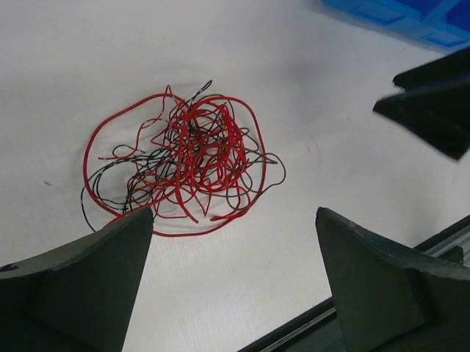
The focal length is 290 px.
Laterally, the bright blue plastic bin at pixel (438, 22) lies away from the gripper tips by 28.1 centimeters right.
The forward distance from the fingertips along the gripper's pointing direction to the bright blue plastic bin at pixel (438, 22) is 34.1 centimeters.
